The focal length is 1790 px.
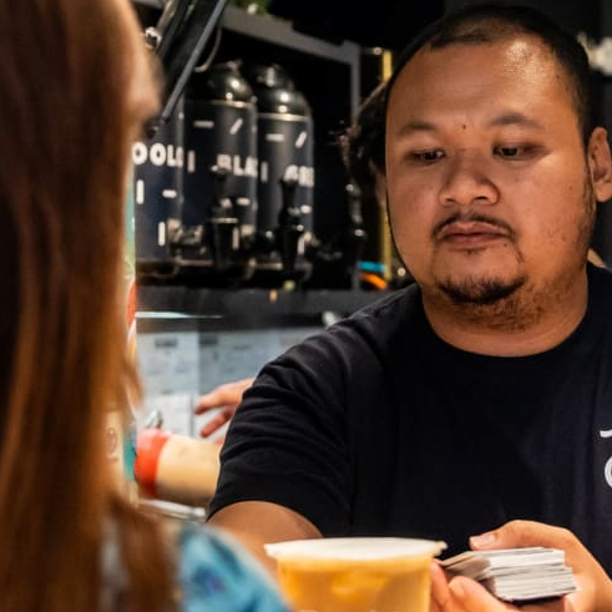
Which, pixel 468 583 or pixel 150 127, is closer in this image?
pixel 468 583

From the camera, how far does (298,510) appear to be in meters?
2.12

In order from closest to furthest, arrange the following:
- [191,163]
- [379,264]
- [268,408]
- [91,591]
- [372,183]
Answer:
[91,591]
[268,408]
[372,183]
[191,163]
[379,264]

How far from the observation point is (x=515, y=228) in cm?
229

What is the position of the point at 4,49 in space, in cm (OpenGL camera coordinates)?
(-15, 12, -87)

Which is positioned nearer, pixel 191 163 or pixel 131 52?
pixel 131 52

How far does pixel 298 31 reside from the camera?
14.4ft

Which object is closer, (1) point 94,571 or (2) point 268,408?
(1) point 94,571

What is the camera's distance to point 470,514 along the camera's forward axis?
220 cm

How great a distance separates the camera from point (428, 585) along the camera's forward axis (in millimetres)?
1374

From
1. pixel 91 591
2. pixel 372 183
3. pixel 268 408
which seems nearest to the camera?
pixel 91 591

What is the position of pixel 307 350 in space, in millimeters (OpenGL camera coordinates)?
(2, -58, -2316)

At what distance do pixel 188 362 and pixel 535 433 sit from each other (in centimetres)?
256

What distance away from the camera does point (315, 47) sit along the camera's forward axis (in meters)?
4.52

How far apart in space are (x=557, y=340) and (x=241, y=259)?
1671 millimetres

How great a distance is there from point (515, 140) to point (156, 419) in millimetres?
1657

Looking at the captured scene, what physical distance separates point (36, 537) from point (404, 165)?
1562mm

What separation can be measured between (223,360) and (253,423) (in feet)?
9.00

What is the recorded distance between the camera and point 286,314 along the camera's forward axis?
4.46m

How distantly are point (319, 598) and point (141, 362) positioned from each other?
119 inches

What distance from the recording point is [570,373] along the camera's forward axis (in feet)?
7.45

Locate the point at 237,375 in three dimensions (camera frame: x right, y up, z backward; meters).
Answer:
(-0.19, -0.19, -5.04)

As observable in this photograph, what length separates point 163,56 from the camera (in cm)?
321
